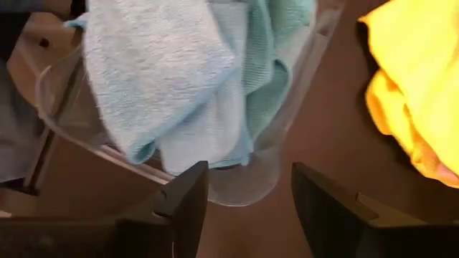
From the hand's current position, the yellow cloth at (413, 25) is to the right.
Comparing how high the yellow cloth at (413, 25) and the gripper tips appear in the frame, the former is higher.
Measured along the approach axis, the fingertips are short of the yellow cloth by 0.192 metres.
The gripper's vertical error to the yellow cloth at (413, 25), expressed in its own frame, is 0.076 metres up.
